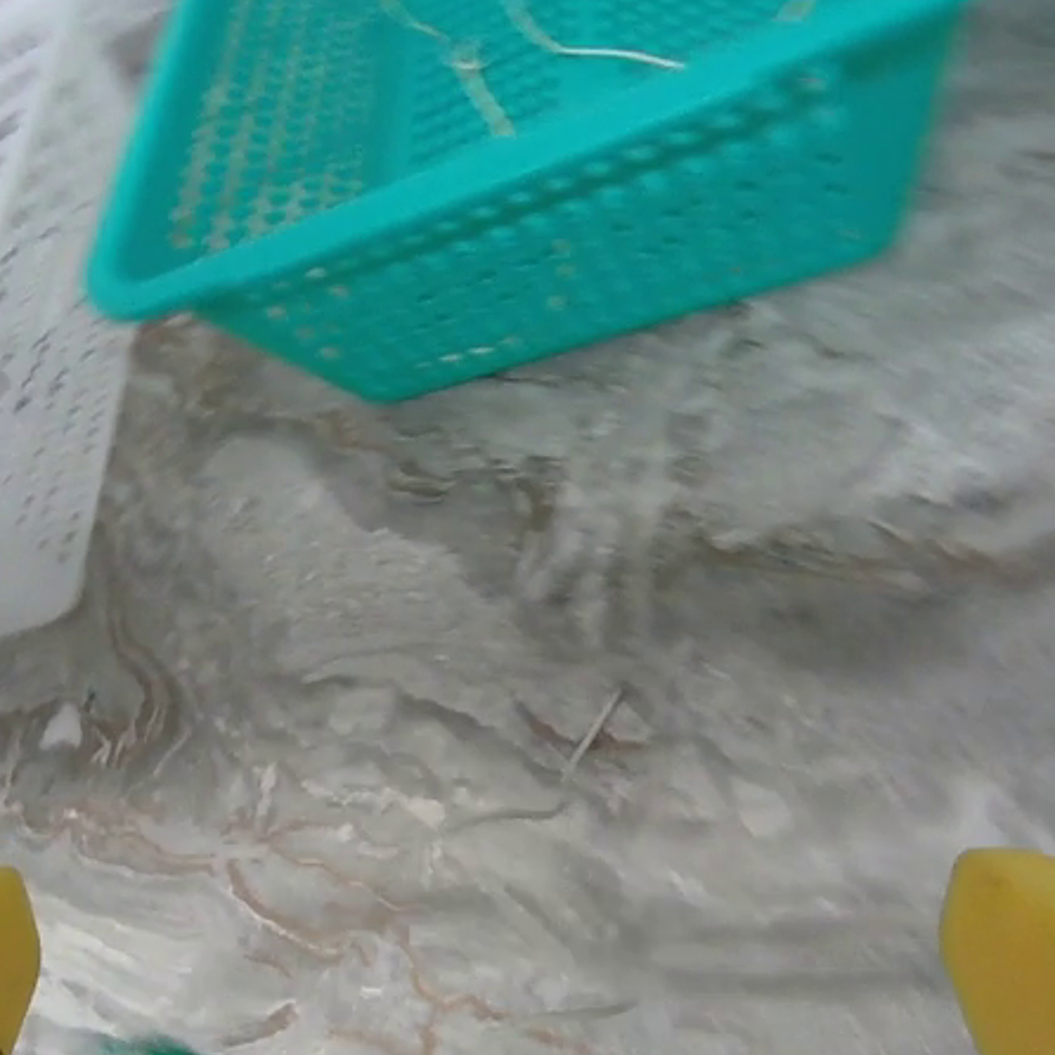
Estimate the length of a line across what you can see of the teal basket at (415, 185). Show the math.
True size ≈ 23.8 cm
Opposite edges: (114, 191), (911, 191)
Apparent size = 911 - 114 = 797 px
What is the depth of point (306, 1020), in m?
0.25
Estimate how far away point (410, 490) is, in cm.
32.2
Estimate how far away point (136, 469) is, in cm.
40.2
